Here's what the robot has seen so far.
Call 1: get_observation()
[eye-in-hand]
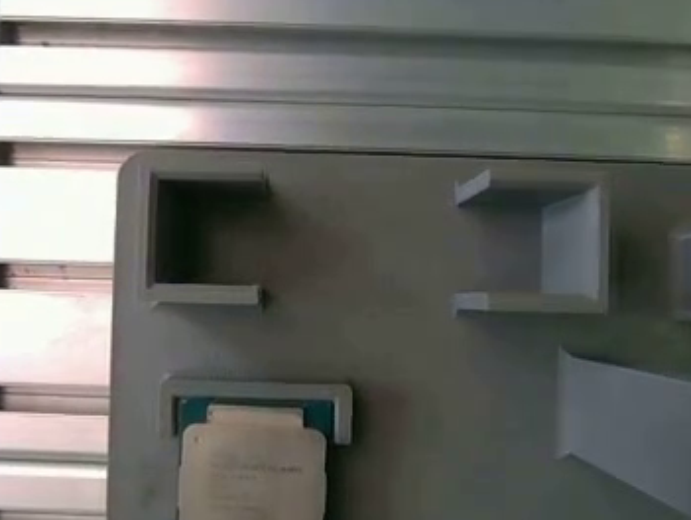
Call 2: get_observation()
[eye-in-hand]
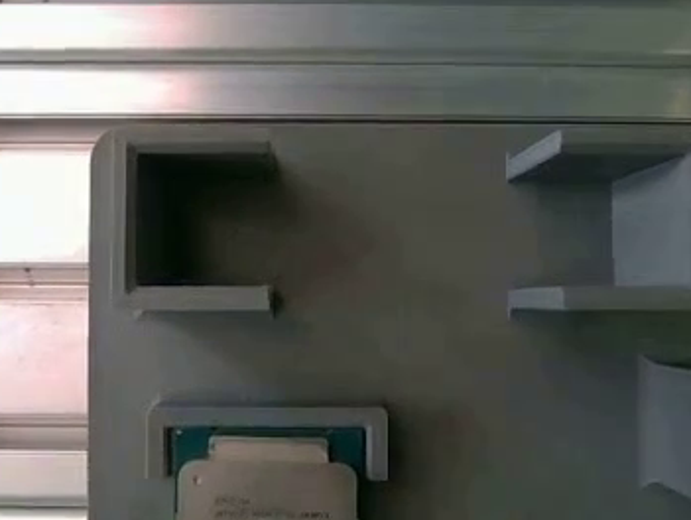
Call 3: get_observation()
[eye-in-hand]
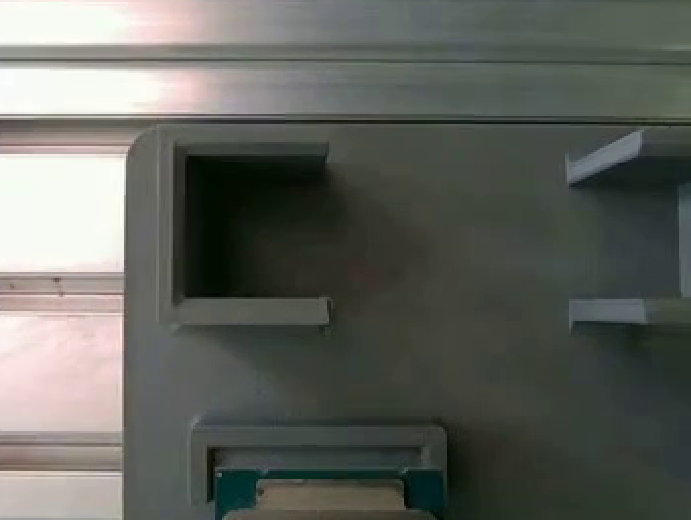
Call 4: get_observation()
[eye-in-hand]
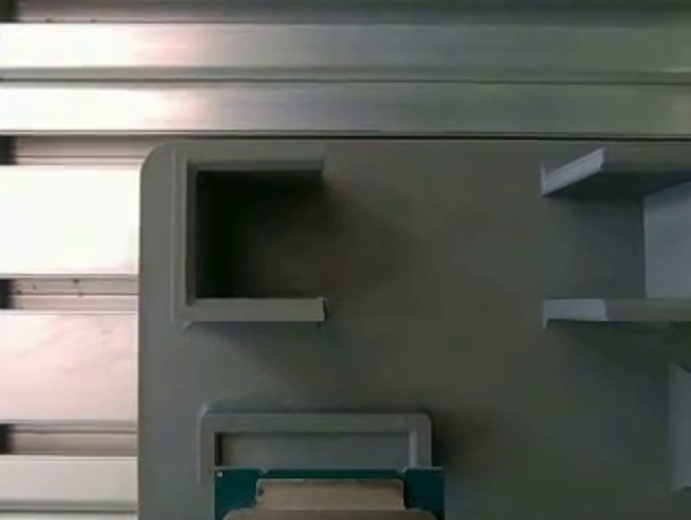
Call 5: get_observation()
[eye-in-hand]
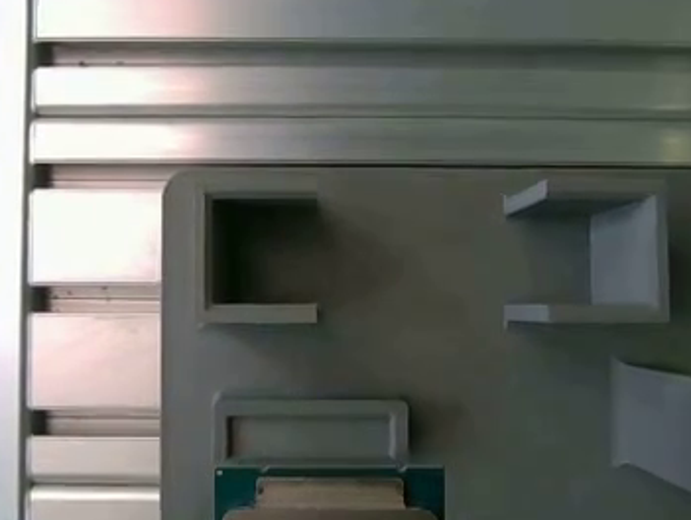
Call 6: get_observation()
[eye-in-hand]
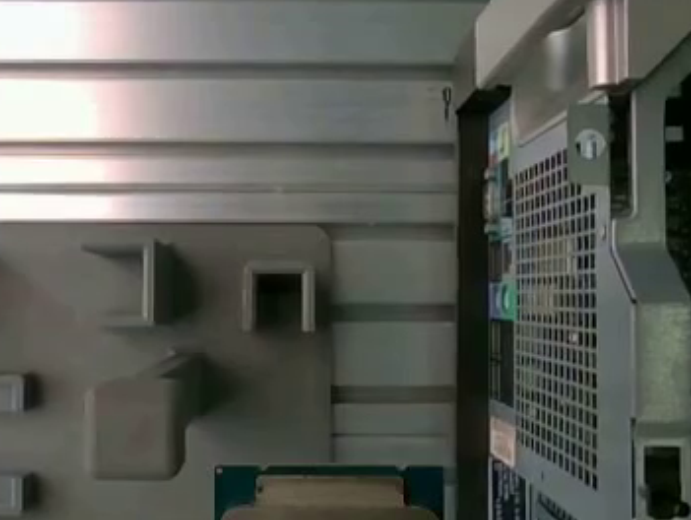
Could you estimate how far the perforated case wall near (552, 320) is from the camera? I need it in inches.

11.3 inches

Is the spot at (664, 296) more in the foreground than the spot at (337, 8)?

Yes

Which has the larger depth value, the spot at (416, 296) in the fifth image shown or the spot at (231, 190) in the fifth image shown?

The spot at (416, 296) in the fifth image shown

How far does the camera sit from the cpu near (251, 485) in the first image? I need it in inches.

9.0 inches

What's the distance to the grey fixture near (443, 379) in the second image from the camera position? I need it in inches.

8.0 inches

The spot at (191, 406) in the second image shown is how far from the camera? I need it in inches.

7.4 inches

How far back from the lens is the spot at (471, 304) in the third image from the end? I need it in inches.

8.3 inches

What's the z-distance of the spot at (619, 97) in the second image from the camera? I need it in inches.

8.5 inches

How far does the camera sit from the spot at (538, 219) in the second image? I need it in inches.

8.1 inches

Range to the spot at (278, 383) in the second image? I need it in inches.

7.8 inches

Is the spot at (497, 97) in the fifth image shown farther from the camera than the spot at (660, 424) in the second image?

Yes

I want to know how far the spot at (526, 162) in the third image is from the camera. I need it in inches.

7.7 inches

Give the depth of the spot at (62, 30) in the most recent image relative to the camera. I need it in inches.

15.0 inches

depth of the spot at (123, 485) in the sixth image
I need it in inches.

14.4 inches

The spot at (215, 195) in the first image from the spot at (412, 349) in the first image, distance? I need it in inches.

3.1 inches

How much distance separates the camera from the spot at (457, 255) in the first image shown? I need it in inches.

9.9 inches

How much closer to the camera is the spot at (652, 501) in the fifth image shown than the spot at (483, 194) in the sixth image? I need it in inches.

4.7 inches

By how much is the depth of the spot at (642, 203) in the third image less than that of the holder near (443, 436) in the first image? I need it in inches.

2.0 inches

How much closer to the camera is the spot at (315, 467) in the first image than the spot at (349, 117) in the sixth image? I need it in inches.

6.3 inches

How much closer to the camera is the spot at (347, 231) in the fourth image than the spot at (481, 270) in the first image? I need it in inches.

1.6 inches

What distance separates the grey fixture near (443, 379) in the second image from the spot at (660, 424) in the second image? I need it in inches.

2.1 inches

